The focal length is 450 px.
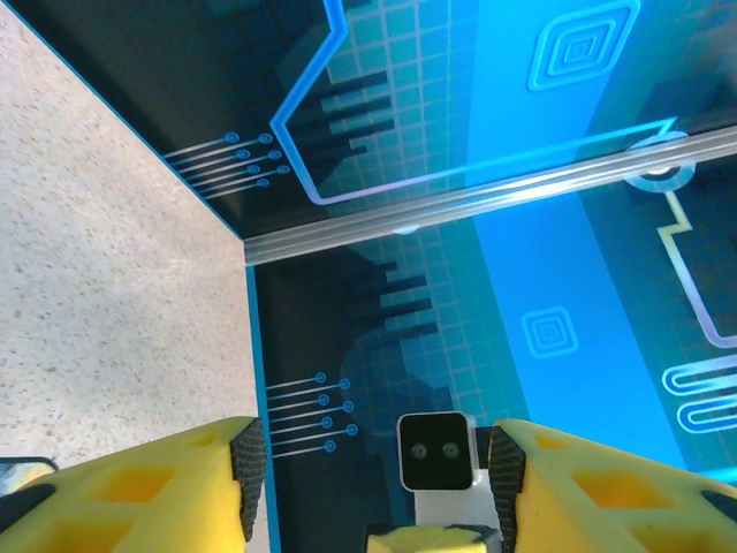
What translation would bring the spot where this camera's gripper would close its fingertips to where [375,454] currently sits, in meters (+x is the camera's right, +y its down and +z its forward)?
(0.011, 0.247, 0.612)

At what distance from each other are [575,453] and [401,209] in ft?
2.47

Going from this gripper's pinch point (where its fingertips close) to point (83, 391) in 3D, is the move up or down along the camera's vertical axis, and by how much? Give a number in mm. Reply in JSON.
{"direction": "down", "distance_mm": 56}

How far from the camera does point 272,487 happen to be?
0.70m

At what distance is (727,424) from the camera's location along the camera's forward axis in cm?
63.7

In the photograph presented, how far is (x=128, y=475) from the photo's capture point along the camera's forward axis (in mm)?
70

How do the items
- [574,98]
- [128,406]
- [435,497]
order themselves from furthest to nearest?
[574,98], [128,406], [435,497]

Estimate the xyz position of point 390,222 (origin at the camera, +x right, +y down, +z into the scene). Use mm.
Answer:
(41, -96, 815)

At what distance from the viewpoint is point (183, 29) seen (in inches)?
16.98

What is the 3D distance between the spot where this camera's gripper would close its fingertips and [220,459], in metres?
0.03

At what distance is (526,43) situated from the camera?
0.53m

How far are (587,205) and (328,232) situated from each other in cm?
46.2

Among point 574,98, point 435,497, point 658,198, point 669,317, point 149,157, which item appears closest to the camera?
point 435,497

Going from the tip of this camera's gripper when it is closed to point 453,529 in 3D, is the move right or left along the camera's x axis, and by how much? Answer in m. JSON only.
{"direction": "right", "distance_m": 0.037}

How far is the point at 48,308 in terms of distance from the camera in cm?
33.2

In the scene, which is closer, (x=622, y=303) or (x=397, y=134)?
(x=397, y=134)

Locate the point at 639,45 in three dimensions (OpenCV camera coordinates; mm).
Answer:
(344, -292, 561)

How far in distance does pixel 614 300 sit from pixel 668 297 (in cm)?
8.1

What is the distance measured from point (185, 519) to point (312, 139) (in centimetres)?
60.1

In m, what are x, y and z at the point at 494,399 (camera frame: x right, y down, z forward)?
(0.199, 0.194, 0.704)

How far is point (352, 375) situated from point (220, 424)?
0.68 metres

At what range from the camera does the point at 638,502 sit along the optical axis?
0.07 m

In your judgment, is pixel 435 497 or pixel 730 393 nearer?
pixel 435 497

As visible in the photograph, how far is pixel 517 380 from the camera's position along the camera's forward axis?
0.71 m

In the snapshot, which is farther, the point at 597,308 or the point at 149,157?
the point at 597,308

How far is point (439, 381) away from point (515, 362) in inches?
4.94

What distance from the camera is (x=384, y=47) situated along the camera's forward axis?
49.7cm
